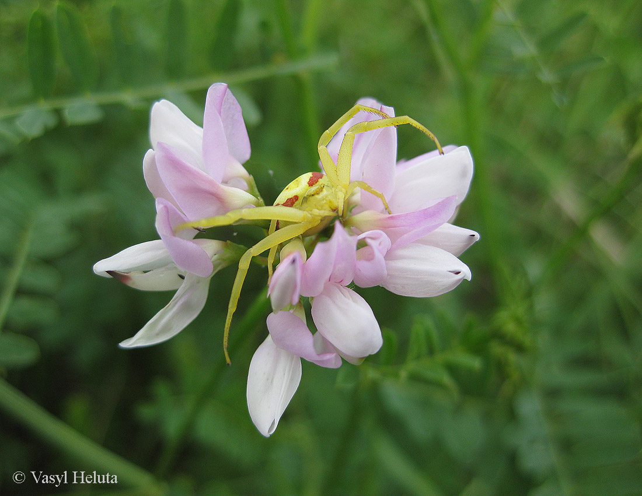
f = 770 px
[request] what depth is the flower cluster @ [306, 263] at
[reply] 2.1 inches.
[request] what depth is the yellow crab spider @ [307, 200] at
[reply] 2.2 inches.
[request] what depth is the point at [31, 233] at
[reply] 3.2 inches.
